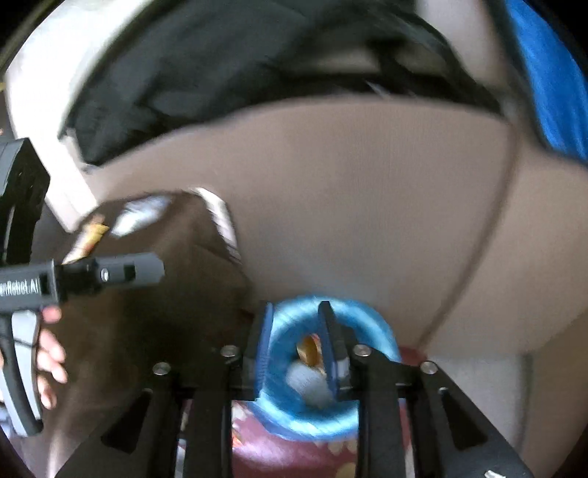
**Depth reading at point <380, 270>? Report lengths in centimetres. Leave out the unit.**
28.5

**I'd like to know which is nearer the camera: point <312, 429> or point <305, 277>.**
point <312, 429>

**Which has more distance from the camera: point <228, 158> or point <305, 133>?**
point <228, 158>

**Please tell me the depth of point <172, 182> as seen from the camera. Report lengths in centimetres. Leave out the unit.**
30.8

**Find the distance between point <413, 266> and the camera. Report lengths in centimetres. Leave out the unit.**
25.7

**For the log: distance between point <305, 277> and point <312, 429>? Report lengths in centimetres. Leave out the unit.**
23.5

